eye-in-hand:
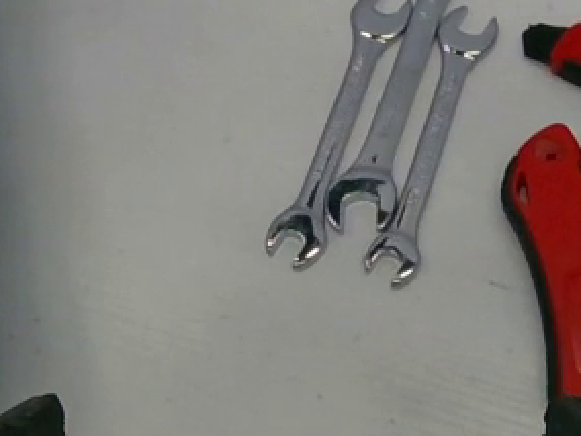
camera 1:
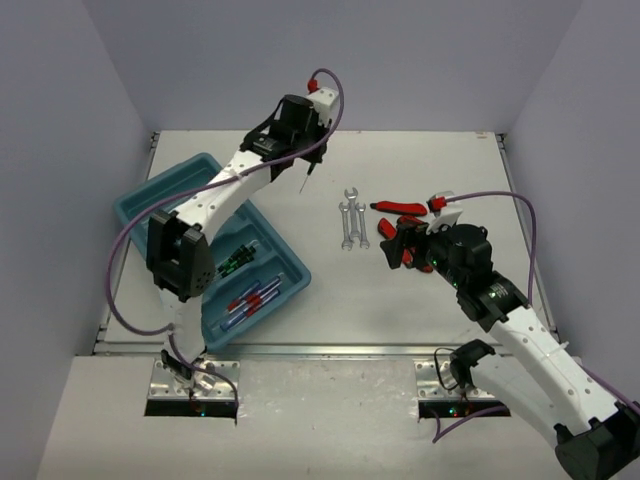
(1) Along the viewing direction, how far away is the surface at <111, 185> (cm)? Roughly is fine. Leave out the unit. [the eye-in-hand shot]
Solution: 43
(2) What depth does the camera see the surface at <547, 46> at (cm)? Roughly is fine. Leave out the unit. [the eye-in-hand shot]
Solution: 39
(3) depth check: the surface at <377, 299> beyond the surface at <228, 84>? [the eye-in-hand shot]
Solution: No
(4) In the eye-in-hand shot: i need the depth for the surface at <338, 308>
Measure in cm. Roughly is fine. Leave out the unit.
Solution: 37
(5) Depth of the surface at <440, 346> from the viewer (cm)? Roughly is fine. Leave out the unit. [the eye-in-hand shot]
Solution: 35
